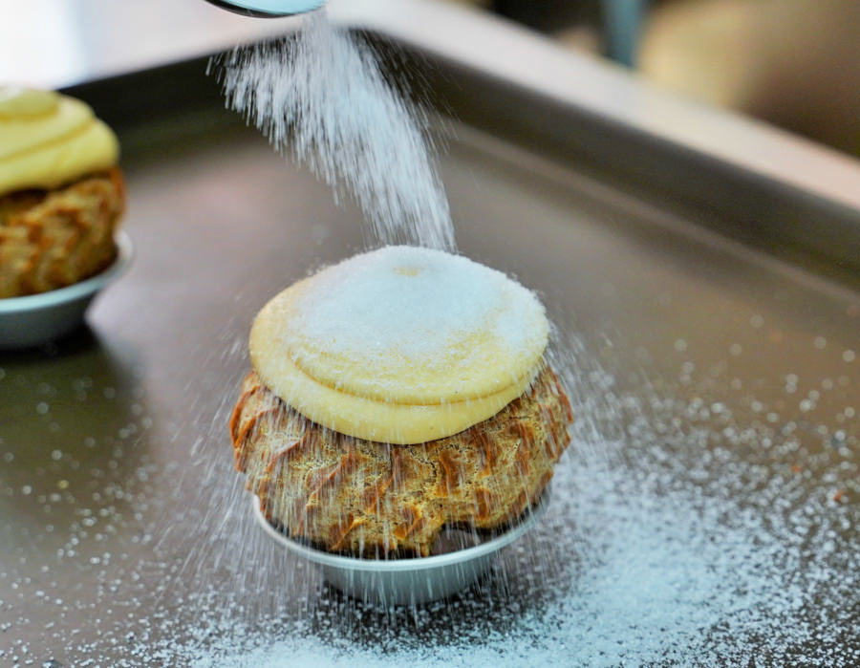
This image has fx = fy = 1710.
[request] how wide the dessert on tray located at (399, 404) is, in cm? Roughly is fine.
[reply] 8cm.
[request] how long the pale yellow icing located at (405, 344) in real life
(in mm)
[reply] 70mm.
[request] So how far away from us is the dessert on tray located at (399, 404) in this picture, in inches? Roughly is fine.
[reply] 16in.
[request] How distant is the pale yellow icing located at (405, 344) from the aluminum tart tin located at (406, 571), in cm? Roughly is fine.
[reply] 5cm.
